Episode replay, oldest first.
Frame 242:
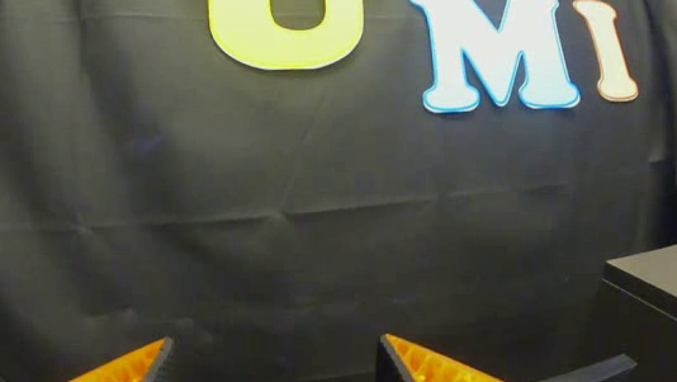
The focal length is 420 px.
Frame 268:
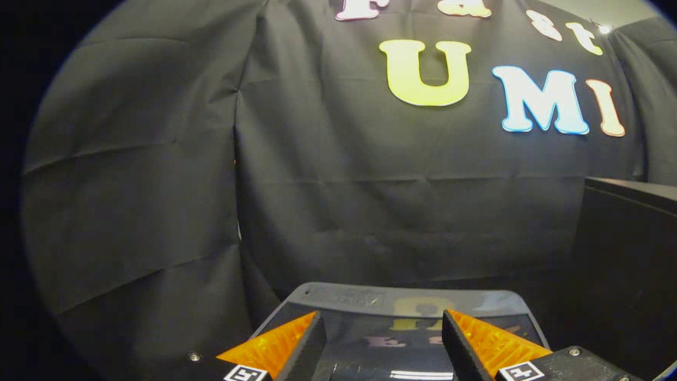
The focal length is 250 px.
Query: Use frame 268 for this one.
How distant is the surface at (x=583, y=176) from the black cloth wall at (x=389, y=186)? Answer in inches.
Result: About 29in.
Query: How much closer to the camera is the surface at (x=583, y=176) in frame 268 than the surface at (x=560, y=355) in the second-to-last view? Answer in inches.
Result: 11in.
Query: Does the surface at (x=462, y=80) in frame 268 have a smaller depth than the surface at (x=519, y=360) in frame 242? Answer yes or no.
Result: Yes.
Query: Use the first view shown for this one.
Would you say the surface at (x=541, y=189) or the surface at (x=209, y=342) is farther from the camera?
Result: The surface at (x=541, y=189).
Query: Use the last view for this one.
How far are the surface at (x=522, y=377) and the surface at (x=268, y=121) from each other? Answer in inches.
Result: About 33in.
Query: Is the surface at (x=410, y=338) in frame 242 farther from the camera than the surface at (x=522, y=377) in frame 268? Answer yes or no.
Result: Yes.
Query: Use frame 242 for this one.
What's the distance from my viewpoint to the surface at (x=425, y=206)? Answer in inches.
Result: About 30in.
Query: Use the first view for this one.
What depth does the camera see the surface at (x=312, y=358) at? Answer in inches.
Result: About 29in.
